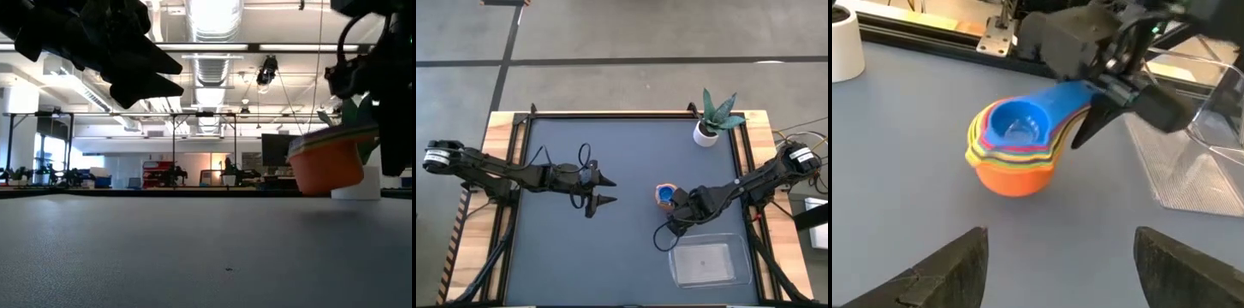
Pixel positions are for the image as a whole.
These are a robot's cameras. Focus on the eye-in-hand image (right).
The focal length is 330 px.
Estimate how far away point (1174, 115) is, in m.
0.251
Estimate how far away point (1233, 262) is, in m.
0.327
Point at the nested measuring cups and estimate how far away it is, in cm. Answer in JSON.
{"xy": [1012, 151], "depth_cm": 26.8}
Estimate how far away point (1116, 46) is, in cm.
23.7
